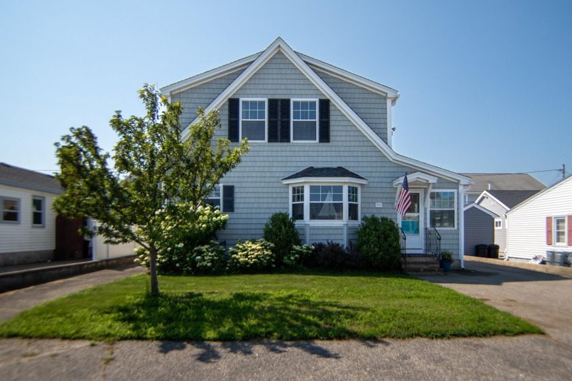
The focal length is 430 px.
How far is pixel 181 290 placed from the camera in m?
9.79

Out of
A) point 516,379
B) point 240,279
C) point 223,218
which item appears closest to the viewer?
point 516,379

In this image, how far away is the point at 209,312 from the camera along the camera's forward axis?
25.1 feet

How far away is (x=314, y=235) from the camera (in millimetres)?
15039

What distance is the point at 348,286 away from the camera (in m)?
10.5

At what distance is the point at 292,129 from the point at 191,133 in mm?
7253

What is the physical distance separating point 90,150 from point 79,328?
3.23 m

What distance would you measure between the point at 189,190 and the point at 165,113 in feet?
5.33

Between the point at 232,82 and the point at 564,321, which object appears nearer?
the point at 564,321

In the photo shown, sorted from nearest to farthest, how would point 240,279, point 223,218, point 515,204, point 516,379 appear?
point 516,379, point 240,279, point 223,218, point 515,204

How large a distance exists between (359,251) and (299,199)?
280cm

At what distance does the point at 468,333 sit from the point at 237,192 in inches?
402

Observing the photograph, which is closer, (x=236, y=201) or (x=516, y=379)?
(x=516, y=379)

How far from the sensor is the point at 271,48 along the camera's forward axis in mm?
15789

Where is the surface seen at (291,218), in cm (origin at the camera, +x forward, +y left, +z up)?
(1466, -20, -96)

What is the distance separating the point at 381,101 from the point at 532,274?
8.22 meters

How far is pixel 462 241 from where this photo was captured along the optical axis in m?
15.5

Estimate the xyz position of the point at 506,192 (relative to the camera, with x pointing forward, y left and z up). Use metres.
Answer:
(33.28, -16.97, -0.13)

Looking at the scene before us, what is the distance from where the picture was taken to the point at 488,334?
22.0 ft

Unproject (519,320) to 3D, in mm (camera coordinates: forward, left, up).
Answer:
(7422, -4007, -2229)

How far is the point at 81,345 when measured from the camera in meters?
6.16

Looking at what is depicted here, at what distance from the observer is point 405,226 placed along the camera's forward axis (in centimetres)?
1566

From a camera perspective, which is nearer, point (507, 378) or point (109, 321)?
point (507, 378)
